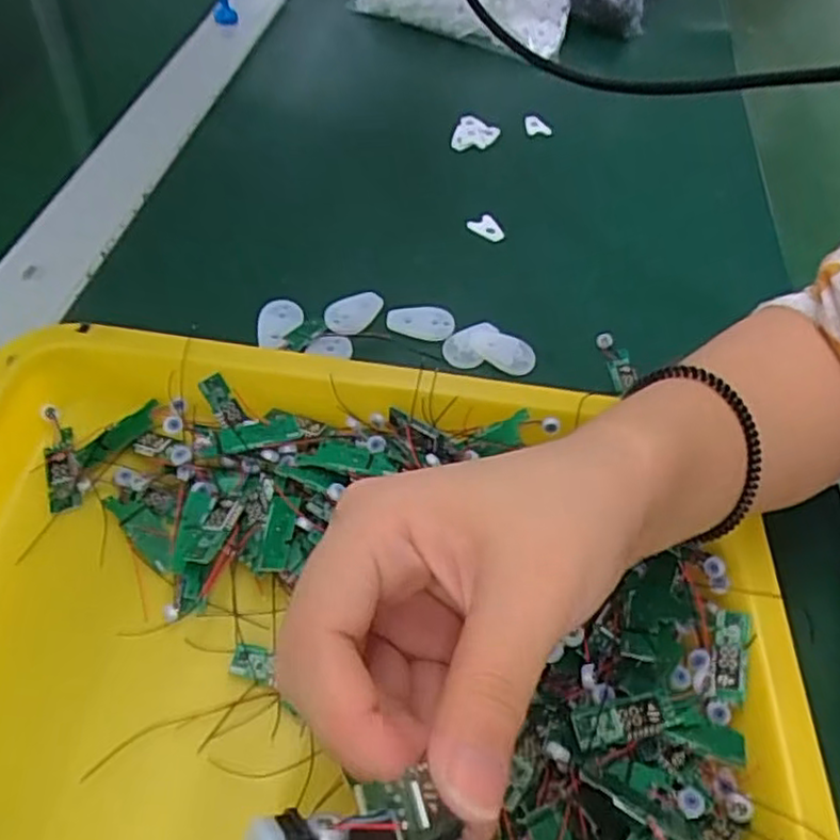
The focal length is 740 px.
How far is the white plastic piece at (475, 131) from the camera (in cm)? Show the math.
Opposite edges: (452, 134), (500, 134)
Real size ≈ 3.5 cm
Size in the image = 500 - 452 = 48 px
Distance from the camera = focal length × real size / size in the image = 740 × 3.5 / 48 = 54.0 cm
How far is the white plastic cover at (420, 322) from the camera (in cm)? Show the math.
Opposite edges: (385, 324), (455, 324)
Real size ≈ 3.8 cm
Size in the image = 455 - 385 = 70 px
Distance from the camera = focal length × real size / size in the image = 740 × 3.8 / 70 = 40.2 cm
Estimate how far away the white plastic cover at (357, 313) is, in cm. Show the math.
Opposite edges: (324, 323), (383, 304)
Real size ≈ 3.3 cm
Size in the image = √((383 - 324)² + (323 - 304)²) = 62 px
Distance from the camera = focal length × real size / size in the image = 740 × 3.3 / 62 = 39.4 cm
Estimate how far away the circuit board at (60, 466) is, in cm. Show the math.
Opposite edges: (59, 429), (68, 510)
Real size ≈ 3.4 cm
Size in the image = √((68 - 59)² + (510 - 429)²) = 81 px
Distance from the camera = focal length × real size / size in the image = 740 × 3.4 / 81 = 31.1 cm
